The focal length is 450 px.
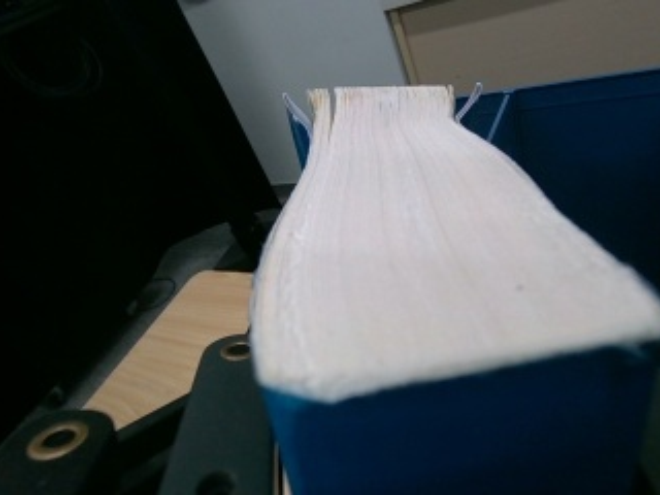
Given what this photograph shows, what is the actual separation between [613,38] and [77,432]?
4.820 ft

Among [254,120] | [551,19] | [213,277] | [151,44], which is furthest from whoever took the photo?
[254,120]

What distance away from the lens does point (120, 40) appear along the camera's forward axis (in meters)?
1.419

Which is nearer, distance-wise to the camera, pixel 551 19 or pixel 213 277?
pixel 213 277

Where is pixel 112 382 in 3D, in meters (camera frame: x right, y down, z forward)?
(-0.299, 0.187, 0.632)

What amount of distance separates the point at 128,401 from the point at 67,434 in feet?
1.932

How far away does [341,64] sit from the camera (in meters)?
1.512

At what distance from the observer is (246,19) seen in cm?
152.8

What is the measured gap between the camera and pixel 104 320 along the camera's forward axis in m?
1.653

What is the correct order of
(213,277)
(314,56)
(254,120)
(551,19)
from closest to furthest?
1. (213,277)
2. (551,19)
3. (314,56)
4. (254,120)

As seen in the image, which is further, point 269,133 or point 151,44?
point 269,133

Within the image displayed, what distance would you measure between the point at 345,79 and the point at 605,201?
4.619 feet

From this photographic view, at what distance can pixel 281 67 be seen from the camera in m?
1.604

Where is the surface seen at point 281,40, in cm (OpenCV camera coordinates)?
(-16.3, -70.6, 153.0)

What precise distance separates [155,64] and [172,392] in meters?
1.179

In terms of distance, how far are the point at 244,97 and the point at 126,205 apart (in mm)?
593

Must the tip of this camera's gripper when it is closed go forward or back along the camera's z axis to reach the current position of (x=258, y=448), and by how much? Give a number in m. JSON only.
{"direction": "back", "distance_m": 0.049}

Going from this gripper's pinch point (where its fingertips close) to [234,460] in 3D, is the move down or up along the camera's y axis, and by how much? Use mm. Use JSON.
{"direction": "down", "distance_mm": 20}

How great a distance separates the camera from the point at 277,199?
183.5 cm

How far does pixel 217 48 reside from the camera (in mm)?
1643

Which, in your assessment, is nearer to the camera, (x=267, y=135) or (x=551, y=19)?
(x=551, y=19)

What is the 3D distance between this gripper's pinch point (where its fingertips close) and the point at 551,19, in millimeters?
1373

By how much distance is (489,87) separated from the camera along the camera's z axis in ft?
4.493

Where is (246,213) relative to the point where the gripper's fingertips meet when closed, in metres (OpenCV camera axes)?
(-0.338, -0.141, 1.655)

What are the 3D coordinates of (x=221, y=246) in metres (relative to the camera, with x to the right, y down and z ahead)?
(-0.443, -0.004, 1.875)

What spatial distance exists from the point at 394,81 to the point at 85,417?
1547 mm

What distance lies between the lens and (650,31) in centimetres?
110.8
